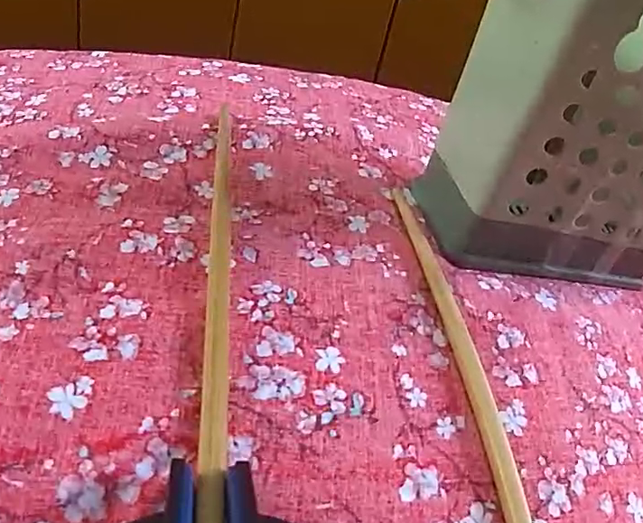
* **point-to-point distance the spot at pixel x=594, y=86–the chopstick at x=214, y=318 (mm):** 146
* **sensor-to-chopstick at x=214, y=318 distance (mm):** 155
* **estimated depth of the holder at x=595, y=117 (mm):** 175
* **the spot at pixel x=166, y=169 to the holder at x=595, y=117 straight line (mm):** 160
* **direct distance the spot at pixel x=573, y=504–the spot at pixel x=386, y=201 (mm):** 136
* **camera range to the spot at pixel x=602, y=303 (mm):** 226
